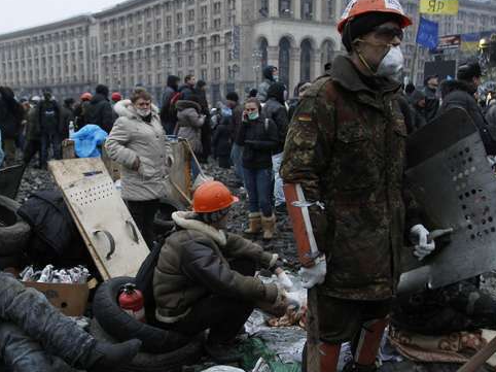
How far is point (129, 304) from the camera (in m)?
3.555
